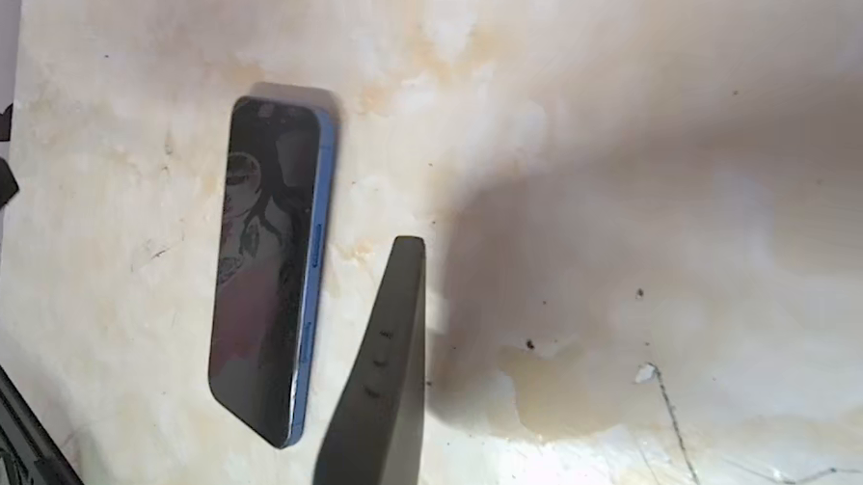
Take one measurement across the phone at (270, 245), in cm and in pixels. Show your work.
Physical size ~ 14.6 cm
Edge pixels: (250, 426), (286, 102)
Size in pixels = sqrt((286 - 250)**2 + (426 - 102)**2) = 326 px
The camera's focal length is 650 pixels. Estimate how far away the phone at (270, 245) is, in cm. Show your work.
Depth = focal length * physical size / size in pixels = 650 * 14.6 / 326 = 29.1 cm
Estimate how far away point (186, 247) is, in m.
0.37
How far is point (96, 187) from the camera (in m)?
0.46
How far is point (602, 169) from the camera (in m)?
0.20
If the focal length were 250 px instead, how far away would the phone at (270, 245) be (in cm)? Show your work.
Depth = focal length * physical size / size in pixels = 250 * 14.6 / 326 = 11.2 cm
